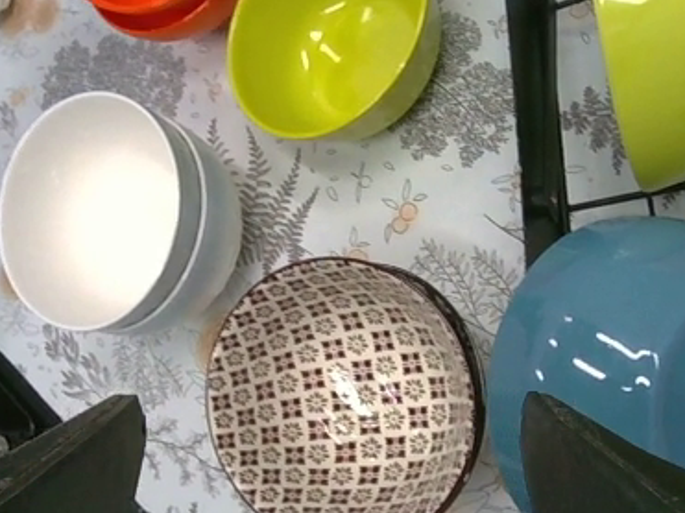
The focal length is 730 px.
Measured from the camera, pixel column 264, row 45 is 15in away.
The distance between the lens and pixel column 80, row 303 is 15in.
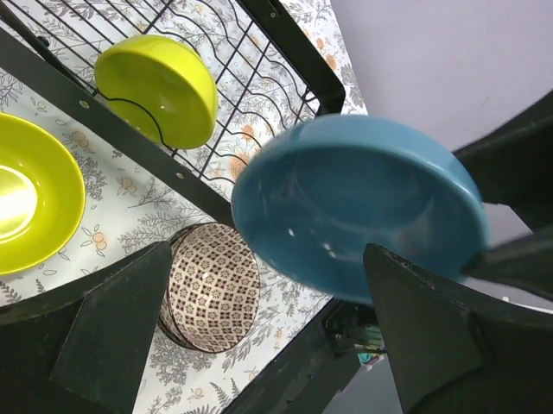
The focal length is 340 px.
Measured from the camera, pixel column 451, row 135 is 25in away.
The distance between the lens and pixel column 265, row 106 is 19in.
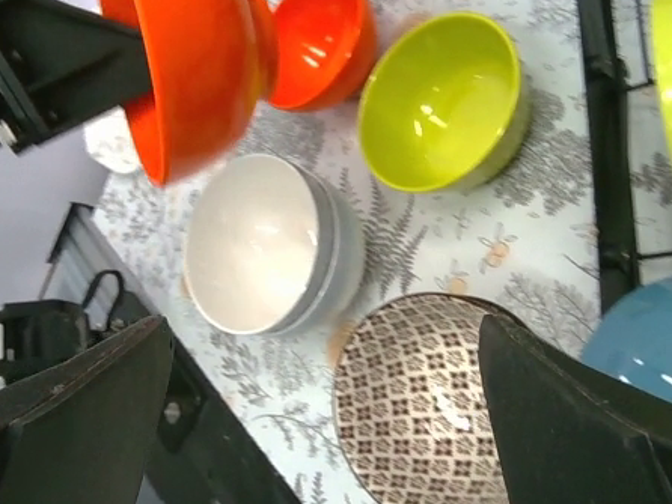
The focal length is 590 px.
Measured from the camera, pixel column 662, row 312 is 8in away.
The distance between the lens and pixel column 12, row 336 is 19in.
